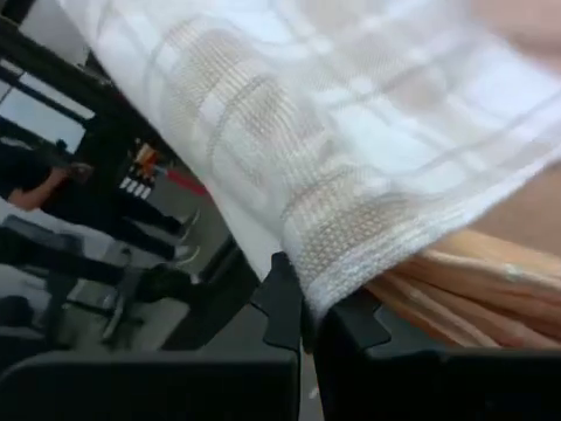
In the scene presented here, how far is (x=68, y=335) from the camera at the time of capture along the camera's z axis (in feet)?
11.803

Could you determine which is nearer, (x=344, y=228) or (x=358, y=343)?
(x=358, y=343)

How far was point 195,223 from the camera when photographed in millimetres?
2784

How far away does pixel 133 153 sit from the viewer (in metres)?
2.141

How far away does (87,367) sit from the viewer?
1.39 inches

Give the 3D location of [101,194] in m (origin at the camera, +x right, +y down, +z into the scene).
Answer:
(-1.020, -0.090, 2.147)

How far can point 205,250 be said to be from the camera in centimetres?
247.8

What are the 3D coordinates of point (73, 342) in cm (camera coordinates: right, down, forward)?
(-199.4, 126.4, 361.6)

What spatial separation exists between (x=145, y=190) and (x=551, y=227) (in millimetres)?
1954

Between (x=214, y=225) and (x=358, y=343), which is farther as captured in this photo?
(x=214, y=225)

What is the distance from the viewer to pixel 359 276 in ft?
0.285

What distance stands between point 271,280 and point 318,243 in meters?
0.016

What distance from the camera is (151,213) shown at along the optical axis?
96.13 inches

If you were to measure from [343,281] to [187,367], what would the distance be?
0.178ft

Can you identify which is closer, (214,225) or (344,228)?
(344,228)

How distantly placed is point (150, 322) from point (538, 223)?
2645 mm

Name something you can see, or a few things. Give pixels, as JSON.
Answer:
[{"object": "person", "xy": [16, 170]}]

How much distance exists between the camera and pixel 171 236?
8.422 feet
